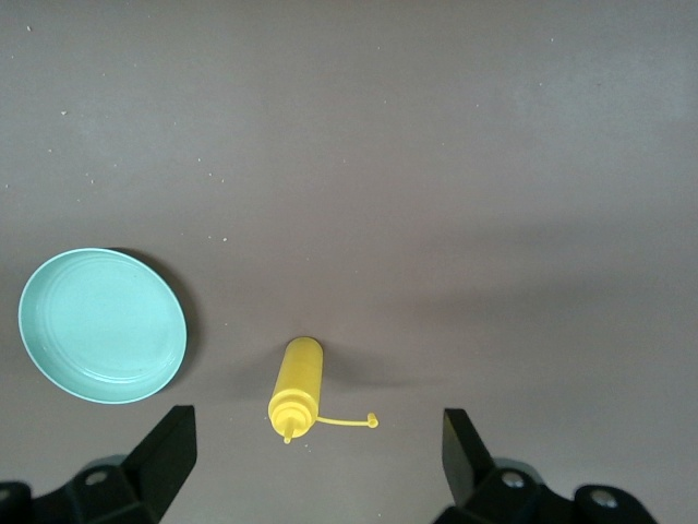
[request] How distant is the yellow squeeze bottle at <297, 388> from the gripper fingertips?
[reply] roughly 24.0 cm
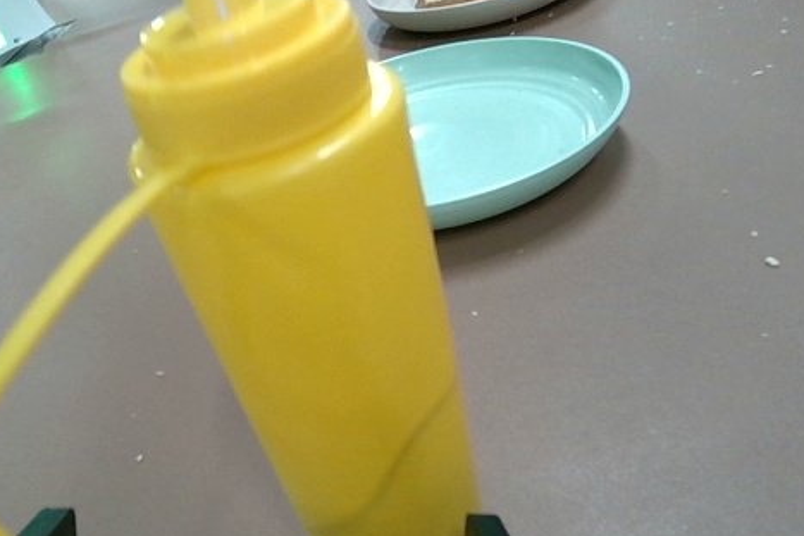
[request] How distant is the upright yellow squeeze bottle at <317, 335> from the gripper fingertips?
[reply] roughly 7.7 cm
